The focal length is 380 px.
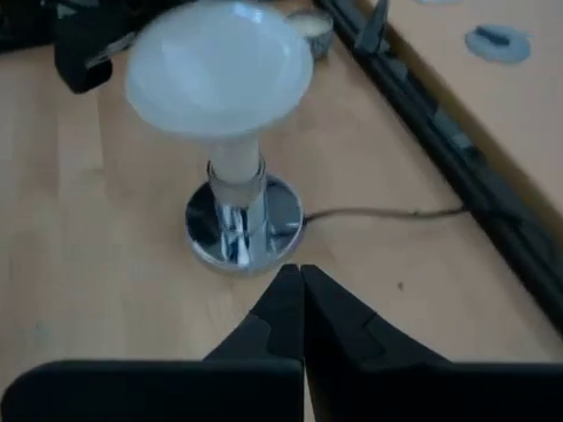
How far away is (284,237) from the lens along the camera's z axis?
1.000 feet

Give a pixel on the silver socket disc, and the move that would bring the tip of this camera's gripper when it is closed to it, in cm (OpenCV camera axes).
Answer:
[243,226], offset (-3.4, -0.7, 18.0)

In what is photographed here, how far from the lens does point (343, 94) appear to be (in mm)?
415

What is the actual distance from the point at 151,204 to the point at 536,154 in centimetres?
36.0

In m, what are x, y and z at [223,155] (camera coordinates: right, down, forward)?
(-0.034, -0.032, 0.218)

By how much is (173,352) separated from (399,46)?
42.8cm

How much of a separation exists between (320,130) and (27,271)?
0.29 m

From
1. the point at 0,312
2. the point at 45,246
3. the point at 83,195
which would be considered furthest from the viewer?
the point at 83,195

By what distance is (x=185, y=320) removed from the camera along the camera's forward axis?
10.89 inches

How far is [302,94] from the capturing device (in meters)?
0.20

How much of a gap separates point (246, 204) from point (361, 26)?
31.4 centimetres

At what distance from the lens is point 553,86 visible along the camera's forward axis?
426mm

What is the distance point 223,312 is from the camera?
0.921ft

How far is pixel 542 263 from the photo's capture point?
0.29 meters

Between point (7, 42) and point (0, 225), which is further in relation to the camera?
point (7, 42)

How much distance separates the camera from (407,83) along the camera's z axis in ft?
1.32

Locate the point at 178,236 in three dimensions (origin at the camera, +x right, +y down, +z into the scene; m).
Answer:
(-0.086, 0.021, 0.315)

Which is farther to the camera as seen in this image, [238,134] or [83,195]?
[83,195]
